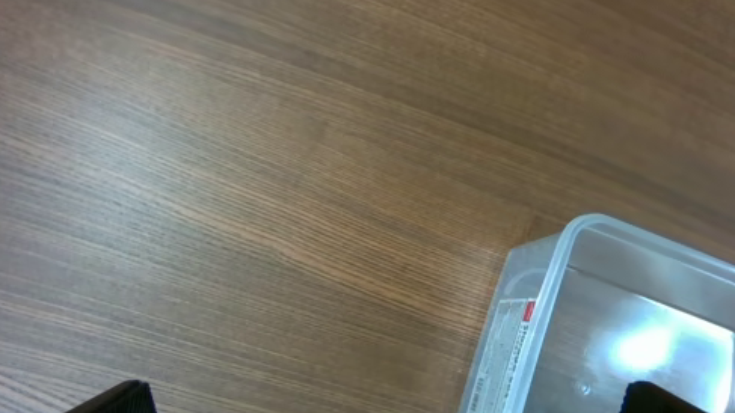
**distance the surface at (541,152) and the surface at (307,17)
Measure in millimeters.**
around 197 mm

**distance the surface at (411,172) and the surface at (494,389)
Measure in millimeters.**
around 156 mm

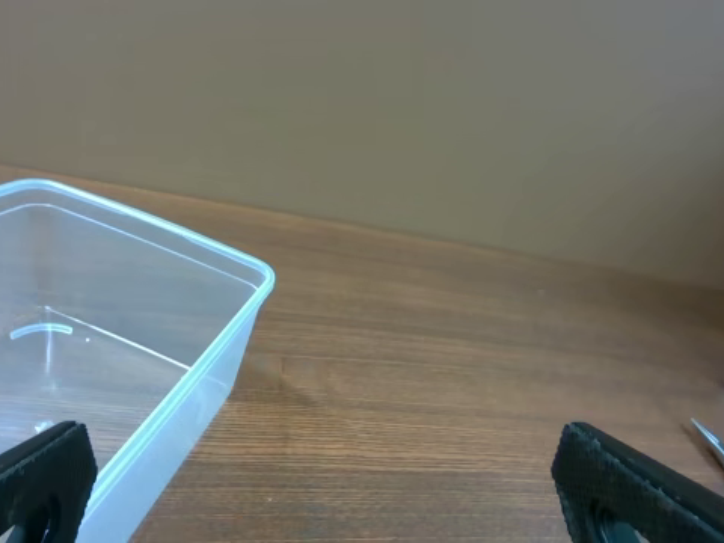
**distance the surface at (397,273) and the surface at (392,481)
Measure in millimeters.**
around 286 mm

**distance the surface at (150,49) and the surface at (610,484)
Measure in millimeters.**
around 563 mm

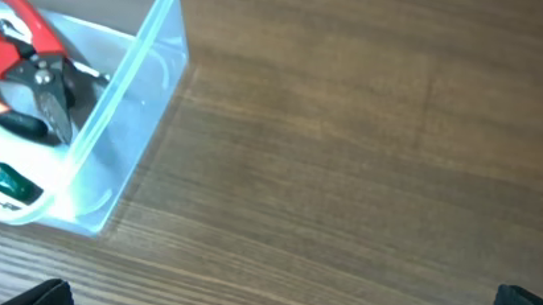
**distance the surface at (243,104) and the surface at (510,9)
Measure in millimeters.**
around 256 mm

**distance the surface at (0,21) and the surface at (463,244)
Measure in millimeters.**
around 393 mm

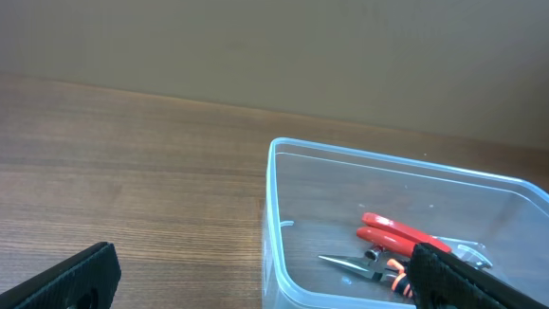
**distance the surface at (141,82) and the surface at (12,274)
Measure in millimeters.**
around 407 mm

**distance the surface at (369,212) and the surface at (159,299)
Measure in millimeters.**
around 244 mm

